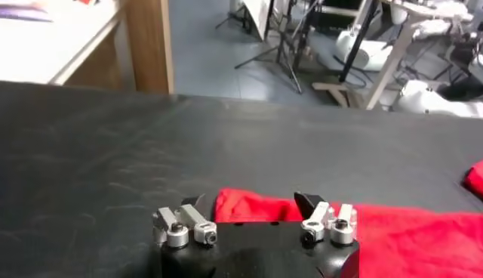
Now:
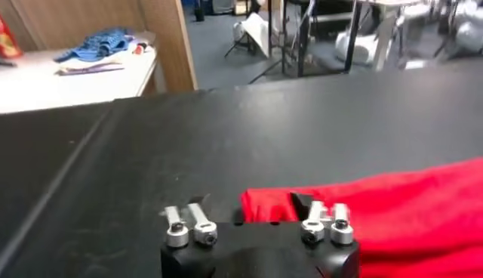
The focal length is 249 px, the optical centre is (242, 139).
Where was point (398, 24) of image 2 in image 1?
[413, 37]
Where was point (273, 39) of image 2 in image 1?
[271, 21]
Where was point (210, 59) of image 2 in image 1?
[199, 27]
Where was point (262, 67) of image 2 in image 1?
[255, 50]
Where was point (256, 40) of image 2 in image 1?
[254, 18]
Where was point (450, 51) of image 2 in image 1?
[453, 78]
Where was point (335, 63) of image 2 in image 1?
[333, 63]
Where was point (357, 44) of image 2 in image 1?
[360, 48]
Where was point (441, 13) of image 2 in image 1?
[471, 38]
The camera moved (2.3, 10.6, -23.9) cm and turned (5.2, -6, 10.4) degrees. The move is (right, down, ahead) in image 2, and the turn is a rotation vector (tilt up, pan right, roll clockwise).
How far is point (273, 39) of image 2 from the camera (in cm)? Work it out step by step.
In image 1: (271, 21)
Lens distortion: small
Corrected for the turn = (271, 21) rotated by (-5.2, 6, -10.4) degrees = (277, 41)
Parallax in x = 277 - 273 = 4 px, too small to triangulate
Depth by eye ≈ 324.3 cm
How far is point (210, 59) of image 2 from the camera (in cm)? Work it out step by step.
In image 1: (199, 27)
Lens distortion: small
Corrected for the turn = (199, 27) rotated by (-5.2, 6, -10.4) degrees = (210, 61)
Parallax in y = 61 - 59 = 2 px, too small to triangulate
Depth by eye ≈ 325.9 cm
